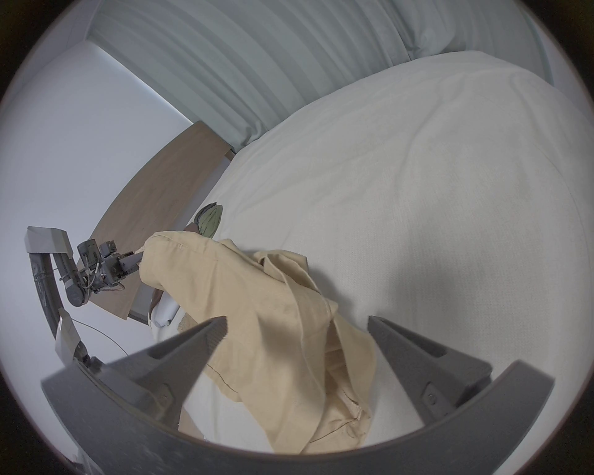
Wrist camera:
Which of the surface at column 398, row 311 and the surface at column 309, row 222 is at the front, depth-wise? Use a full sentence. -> Of the surface at column 398, row 311 and the surface at column 309, row 222, the camera is closer to the surface at column 398, row 311.
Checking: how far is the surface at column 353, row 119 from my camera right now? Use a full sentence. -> Looking through the camera, the surface at column 353, row 119 is about 33.7 cm away.
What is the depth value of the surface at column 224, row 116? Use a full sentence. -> The surface at column 224, row 116 sits 100.5 cm from the camera.
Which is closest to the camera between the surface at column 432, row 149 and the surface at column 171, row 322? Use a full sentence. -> Depth-wise, of the surface at column 432, row 149 and the surface at column 171, row 322, the nearer is the surface at column 432, row 149.
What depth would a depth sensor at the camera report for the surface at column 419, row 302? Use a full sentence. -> Looking through the camera, the surface at column 419, row 302 is about 10.0 cm away.
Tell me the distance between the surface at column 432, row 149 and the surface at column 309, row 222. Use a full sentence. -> In the real scene, the surface at column 432, row 149 and the surface at column 309, row 222 are separated by 19.8 cm, point to point.
